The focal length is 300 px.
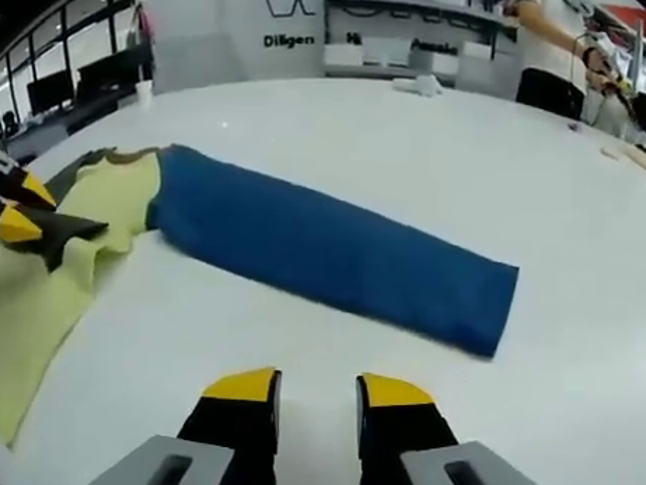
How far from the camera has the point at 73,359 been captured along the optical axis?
0.13 m

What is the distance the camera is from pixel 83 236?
214 mm

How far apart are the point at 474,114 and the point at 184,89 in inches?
45.54

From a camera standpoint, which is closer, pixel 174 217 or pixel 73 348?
pixel 73 348

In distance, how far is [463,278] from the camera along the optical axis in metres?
0.18

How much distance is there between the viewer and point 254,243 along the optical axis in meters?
0.21

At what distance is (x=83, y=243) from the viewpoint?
187 millimetres

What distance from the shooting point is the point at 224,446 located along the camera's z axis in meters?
0.06

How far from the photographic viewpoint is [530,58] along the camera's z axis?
5.273ft

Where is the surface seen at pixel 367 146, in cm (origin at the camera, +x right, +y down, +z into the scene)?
(6.0, -12.8, 37.9)

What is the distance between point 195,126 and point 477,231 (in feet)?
1.63

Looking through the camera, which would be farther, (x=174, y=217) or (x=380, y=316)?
(x=174, y=217)

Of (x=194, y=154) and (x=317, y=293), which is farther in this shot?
(x=194, y=154)

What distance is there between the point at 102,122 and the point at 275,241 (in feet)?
3.05

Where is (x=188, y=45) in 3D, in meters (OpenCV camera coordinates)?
(-0.625, -0.930, 1.069)

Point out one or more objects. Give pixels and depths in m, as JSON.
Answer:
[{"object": "table", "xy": [435, 152], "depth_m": 0.372}]

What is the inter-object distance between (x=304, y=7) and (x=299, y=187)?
259.4 cm

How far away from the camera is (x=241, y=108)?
583 millimetres
